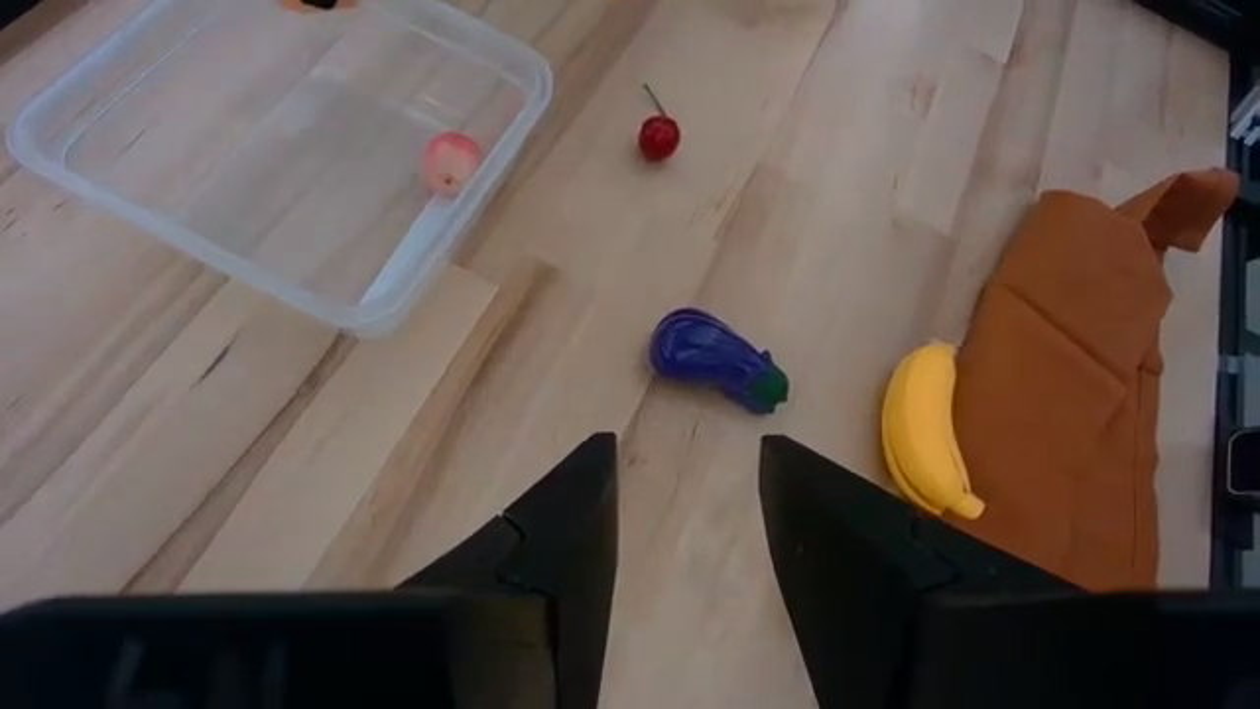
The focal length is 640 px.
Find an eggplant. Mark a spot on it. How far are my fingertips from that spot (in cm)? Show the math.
Where the fingertips would meet: at (693, 473), depth ≈ 11.0 cm
Eggplant: at (717, 359), depth ≈ 31.4 cm
Forward = object depth - fingertip depth = 31.4 - 11.0 = 20.4 cm
Right of the fingertips ≈ 3.1 cm
Down from the fingertips ≈ -2.0 cm
Straight-line distance = √(forward² + right² + down²) = √(20.4² + 3.1² + (-2.0)²) = 20.7 cm
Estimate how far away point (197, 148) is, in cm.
32.3
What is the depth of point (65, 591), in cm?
24.6
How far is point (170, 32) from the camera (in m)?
0.342
